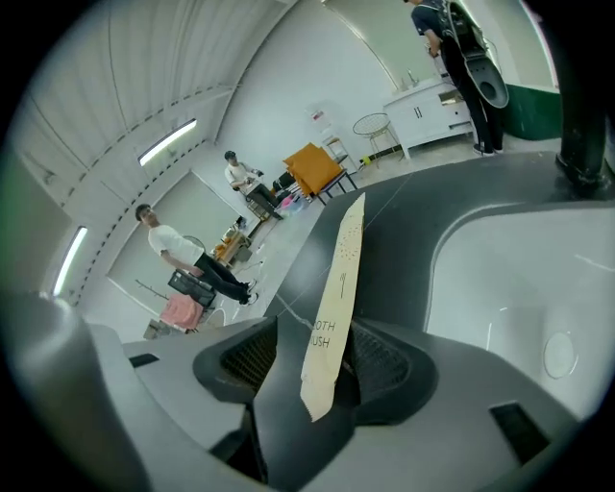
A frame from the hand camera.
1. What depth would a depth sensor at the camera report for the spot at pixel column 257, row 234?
3.85 m
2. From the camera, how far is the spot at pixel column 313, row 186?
1.44 m
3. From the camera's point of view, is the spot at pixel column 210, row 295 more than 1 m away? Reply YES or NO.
YES
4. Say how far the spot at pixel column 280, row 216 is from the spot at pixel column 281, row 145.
1.60 m
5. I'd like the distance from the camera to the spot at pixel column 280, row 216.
3.19 m
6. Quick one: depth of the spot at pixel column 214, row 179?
3.48 m
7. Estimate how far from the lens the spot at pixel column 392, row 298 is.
0.12 m
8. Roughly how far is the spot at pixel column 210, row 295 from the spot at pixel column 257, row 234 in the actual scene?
1.94 m
